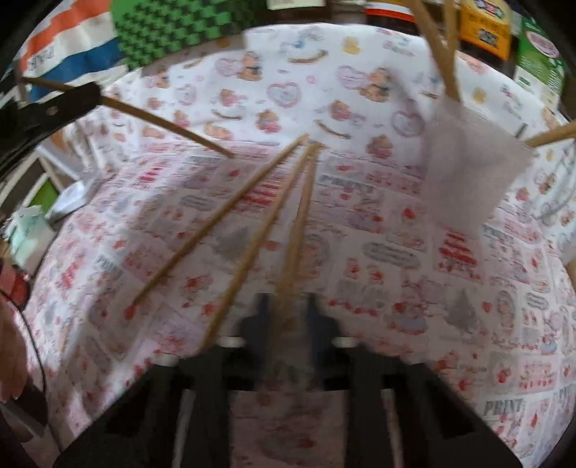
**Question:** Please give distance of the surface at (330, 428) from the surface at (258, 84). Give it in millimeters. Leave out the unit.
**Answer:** 297

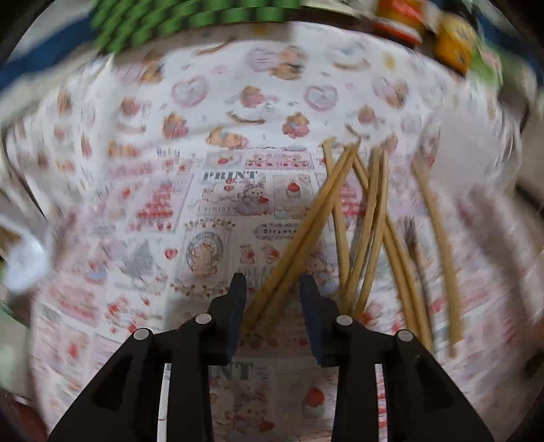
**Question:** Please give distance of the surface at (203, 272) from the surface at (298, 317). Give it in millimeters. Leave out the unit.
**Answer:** 69

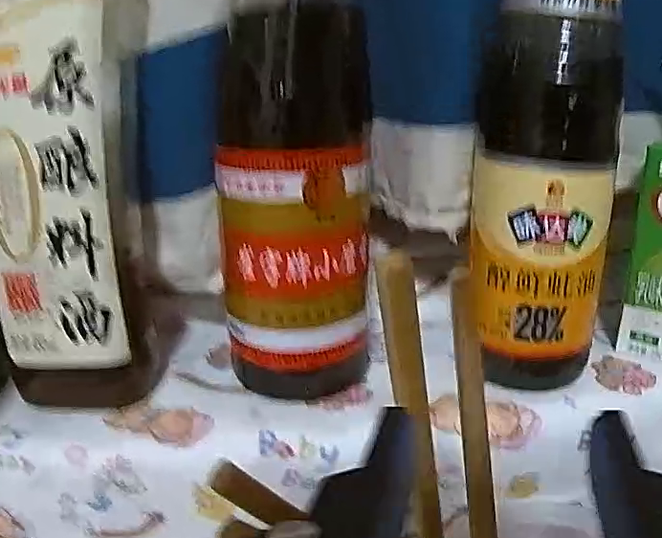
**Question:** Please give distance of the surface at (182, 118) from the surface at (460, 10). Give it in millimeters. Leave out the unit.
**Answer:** 120

